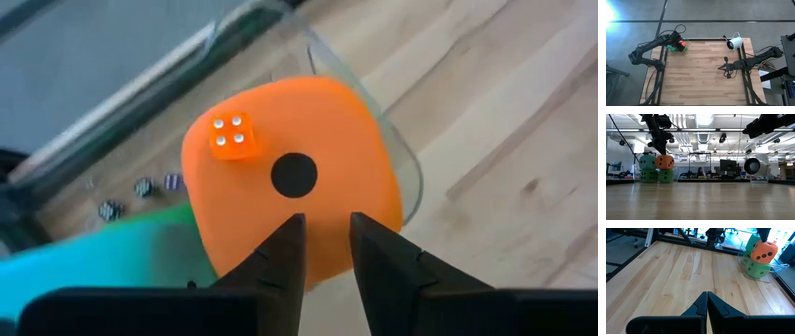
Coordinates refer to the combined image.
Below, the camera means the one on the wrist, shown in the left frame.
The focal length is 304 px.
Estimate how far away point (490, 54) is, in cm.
29.4
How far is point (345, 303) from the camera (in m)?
0.27
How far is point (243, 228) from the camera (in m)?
0.11
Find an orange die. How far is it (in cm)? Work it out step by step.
Position in the image: (233, 136)
Opposite edges: (229, 111), (236, 159)
Apparent span = √((236 − 229)² + (159 − 111)²) = 49 px
Real span ≈ 1.7 cm
Depth = focal length × real span ÷ apparent span = 304 × 1.7 ÷ 49 = 10.5 cm
